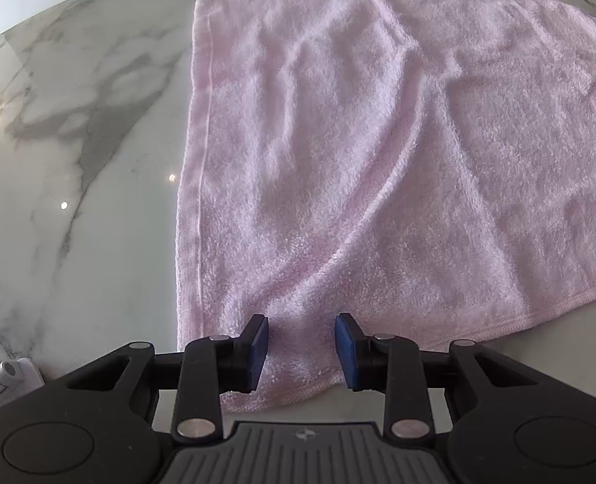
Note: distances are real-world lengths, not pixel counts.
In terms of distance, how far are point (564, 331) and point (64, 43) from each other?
48.2cm

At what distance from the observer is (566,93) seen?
0.230 metres

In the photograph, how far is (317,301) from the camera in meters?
0.168

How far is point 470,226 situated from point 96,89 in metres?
0.286

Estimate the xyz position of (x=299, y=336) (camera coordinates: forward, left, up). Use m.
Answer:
(0.159, 0.000, -0.042)

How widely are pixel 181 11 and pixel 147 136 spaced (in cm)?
15.6

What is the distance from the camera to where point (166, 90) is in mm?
235

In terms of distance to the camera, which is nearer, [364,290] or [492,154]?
[364,290]

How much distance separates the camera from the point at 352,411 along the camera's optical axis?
15.4 cm

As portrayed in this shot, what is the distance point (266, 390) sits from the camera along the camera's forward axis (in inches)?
5.93

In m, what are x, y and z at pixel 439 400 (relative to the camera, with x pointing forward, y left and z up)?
(0.155, -0.068, -0.076)

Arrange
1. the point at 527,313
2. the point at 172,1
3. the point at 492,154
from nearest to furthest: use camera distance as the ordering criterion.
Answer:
the point at 527,313 < the point at 492,154 < the point at 172,1

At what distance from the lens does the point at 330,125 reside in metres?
0.217

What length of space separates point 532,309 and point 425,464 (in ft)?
0.513

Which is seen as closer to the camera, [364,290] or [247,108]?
[364,290]

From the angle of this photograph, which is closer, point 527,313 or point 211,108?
point 527,313

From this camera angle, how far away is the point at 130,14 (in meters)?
0.285

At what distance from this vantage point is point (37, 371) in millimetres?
158

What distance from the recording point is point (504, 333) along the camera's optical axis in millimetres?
163

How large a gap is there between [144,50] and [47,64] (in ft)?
0.392

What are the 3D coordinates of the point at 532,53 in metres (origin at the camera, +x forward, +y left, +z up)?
(0.250, -0.213, 0.171)

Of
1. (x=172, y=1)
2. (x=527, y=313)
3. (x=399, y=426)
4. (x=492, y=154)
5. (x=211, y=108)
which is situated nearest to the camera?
(x=399, y=426)

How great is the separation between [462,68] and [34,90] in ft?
1.216
